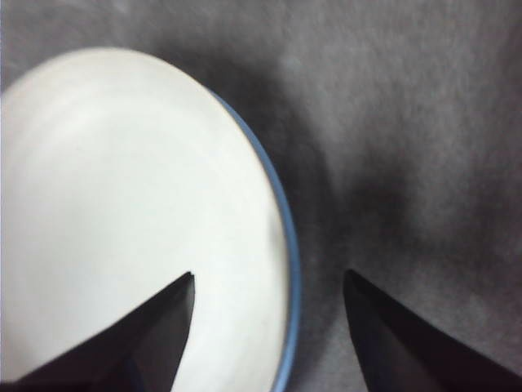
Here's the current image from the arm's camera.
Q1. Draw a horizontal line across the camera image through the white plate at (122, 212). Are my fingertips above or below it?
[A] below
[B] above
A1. A

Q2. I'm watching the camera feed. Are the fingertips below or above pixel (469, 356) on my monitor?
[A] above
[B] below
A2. A

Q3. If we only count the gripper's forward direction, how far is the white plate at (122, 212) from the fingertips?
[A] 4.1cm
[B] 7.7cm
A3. B

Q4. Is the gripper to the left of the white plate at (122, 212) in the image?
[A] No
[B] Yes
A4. A

